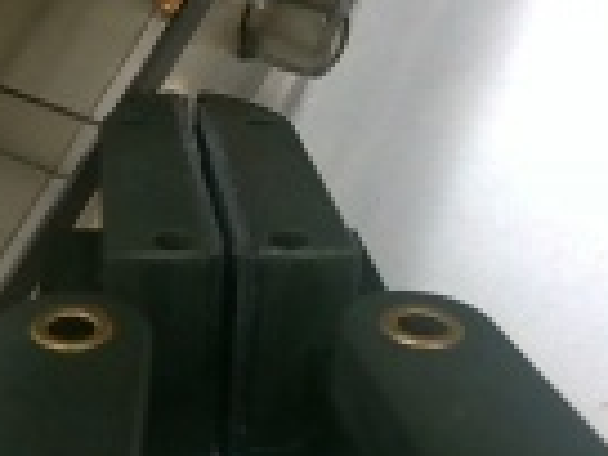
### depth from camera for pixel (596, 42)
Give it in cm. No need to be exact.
14 cm

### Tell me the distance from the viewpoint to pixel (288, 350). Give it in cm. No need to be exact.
8 cm

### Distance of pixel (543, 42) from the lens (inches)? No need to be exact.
6 in

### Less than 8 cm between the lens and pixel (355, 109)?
no

